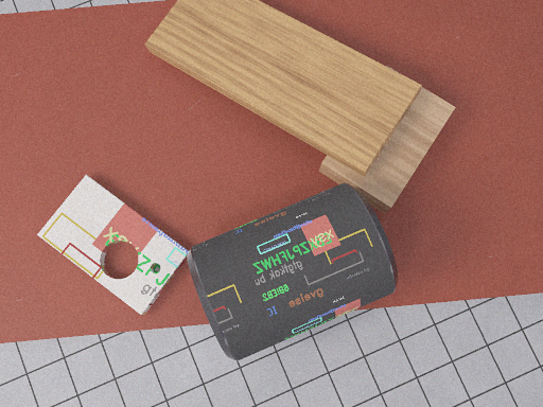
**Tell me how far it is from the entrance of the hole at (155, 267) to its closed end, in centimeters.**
1

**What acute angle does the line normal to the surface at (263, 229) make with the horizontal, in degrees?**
43

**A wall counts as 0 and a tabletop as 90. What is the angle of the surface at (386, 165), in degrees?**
90

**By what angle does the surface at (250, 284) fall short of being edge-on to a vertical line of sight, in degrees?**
90

